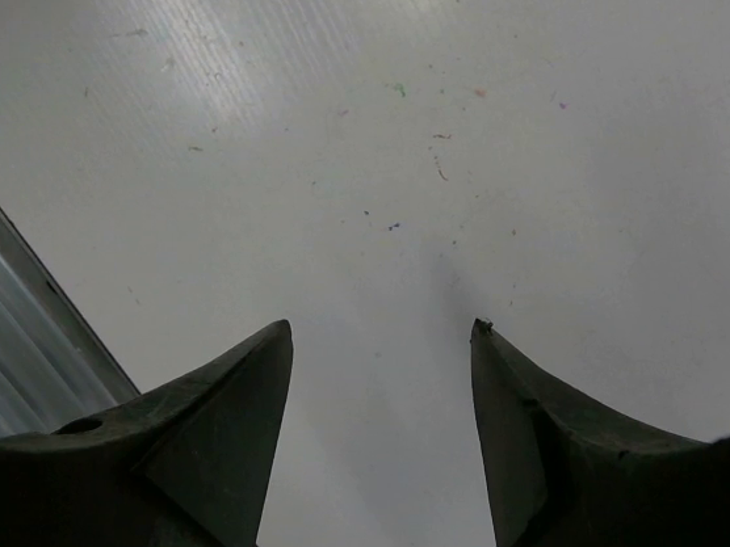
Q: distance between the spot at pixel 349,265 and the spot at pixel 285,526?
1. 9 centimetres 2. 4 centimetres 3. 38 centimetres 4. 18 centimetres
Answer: 4
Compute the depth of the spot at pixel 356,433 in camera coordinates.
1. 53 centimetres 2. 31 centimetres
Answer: 2
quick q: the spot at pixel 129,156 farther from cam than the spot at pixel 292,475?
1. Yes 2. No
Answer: 2
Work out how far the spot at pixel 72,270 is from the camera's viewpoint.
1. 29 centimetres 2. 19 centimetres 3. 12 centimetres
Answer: 1
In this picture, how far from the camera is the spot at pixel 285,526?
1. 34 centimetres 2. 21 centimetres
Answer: 1
